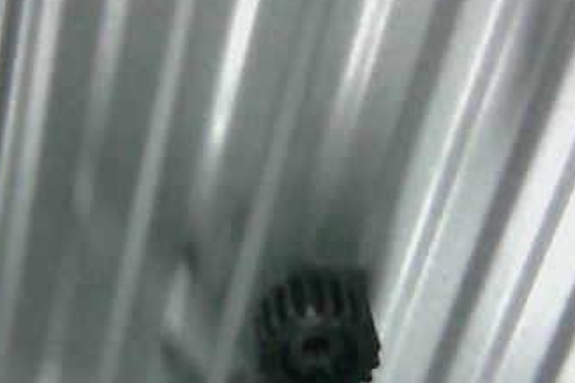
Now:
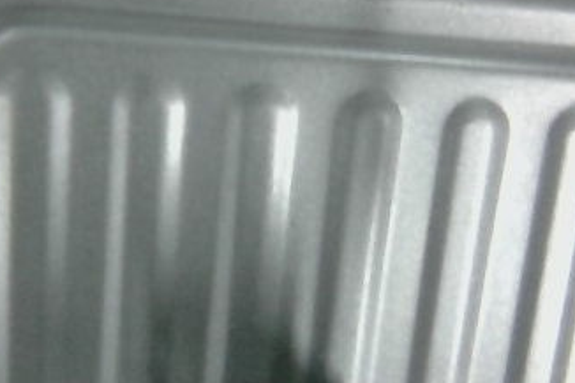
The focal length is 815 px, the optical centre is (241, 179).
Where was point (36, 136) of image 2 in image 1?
out of view
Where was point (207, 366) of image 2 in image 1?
[251, 218]
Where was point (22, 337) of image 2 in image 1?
[55, 151]
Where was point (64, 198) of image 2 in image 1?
[124, 0]
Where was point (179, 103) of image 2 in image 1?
out of view
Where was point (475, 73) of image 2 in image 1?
out of view
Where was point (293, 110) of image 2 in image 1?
out of view
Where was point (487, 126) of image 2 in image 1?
out of view
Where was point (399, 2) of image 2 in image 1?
out of view
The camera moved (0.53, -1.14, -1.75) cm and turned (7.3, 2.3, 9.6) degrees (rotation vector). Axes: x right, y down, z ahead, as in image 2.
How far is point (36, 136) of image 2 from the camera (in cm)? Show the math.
In image 1: out of view, so can't triangulate
Depth ~ 14.6 cm
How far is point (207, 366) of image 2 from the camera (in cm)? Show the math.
In image 1: (251, 218)
Lens distortion: small
Corrected for the turn = (251, 218) rotated by (-7.3, -2.3, -9.6) degrees = (234, 323)
Parallax in y = 323 - 366 = -43 px
Pixels from centre = 323 - 179 = 144 px
Depth = (focal length * move down - pixels from centre * move ahead) / parallax = (815 * (-1.14) - 144 * (-1.75)) / (-43) = (-929.1 - (-252)) / (-43) = -677.1 / (-43) = 15.7 cm
